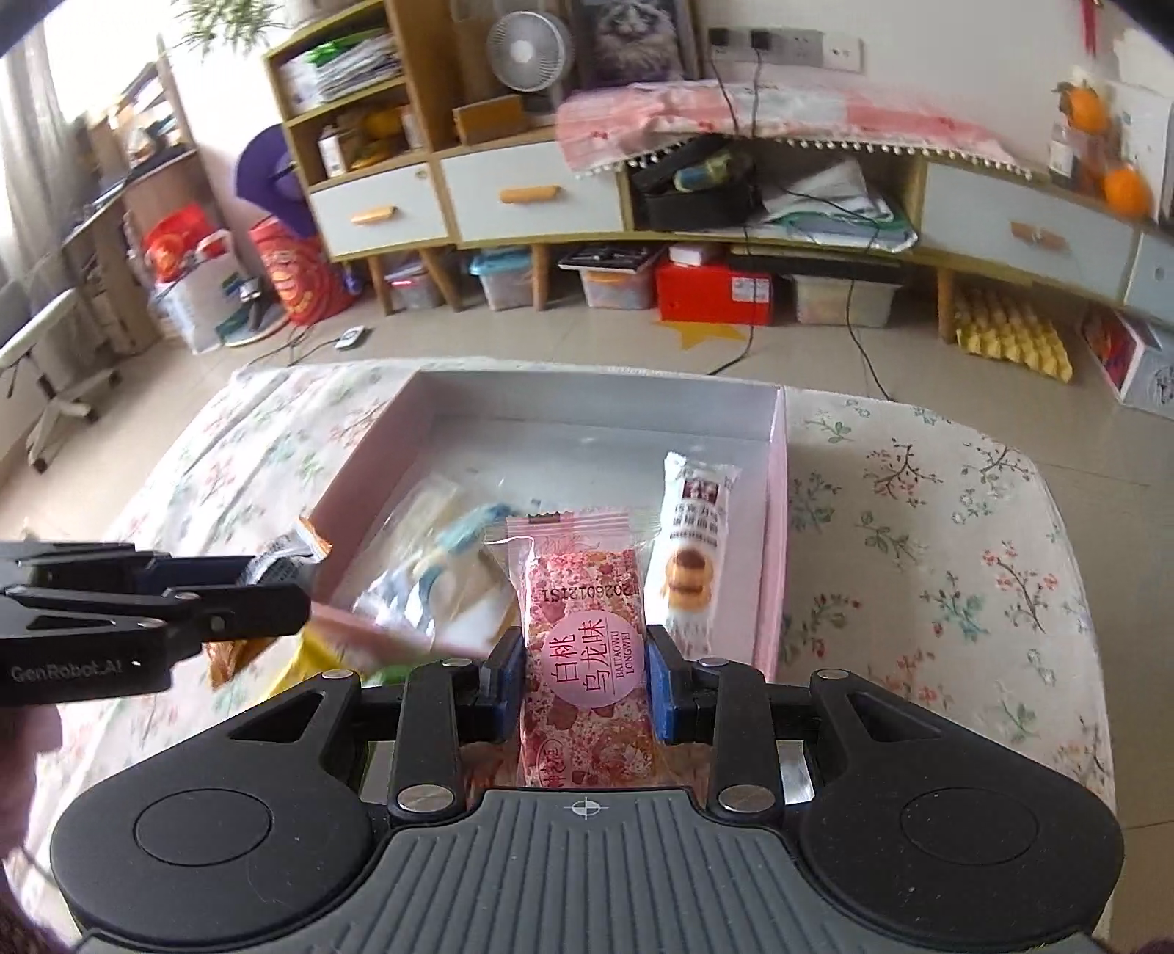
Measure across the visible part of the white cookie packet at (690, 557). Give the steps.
True span ≈ 3.4 cm
Opposite edges: (652, 551), (722, 562)
Apparent span = √((722 - 652)² + (562 - 551)²) = 71 px
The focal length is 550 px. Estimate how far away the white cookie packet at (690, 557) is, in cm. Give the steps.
Distance = focal length × true span / apparent span = 550 × 3.4 / 71 = 26.3 cm
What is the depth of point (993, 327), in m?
0.857
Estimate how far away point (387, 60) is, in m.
0.748
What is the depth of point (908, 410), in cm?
34.2
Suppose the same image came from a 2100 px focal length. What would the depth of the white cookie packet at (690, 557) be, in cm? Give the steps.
Distance = focal length × true span / apparent span = 2100 × 3.4 / 71 = 100.6 cm
